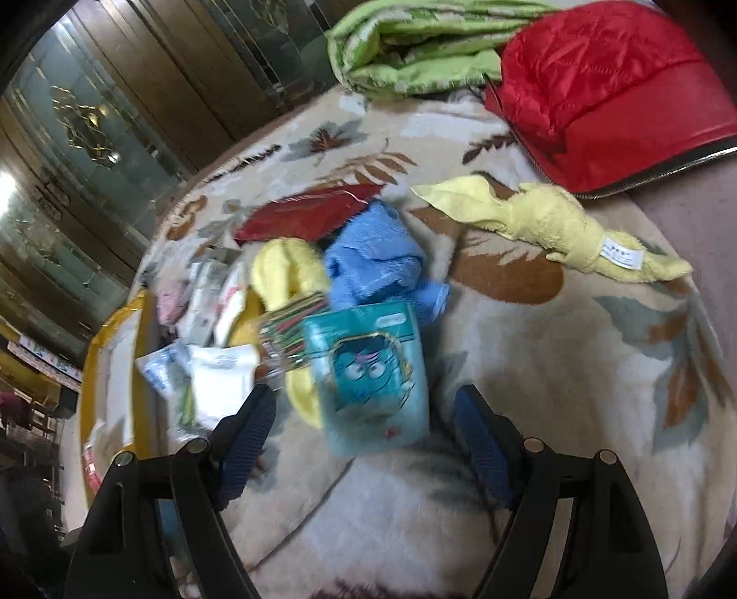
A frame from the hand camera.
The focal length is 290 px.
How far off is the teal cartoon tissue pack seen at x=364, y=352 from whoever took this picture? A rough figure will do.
137 mm
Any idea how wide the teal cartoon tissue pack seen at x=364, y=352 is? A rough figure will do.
53 mm
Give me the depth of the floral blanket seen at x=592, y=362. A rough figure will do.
126 mm
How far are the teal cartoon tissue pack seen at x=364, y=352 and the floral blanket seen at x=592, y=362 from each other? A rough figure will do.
135 mm
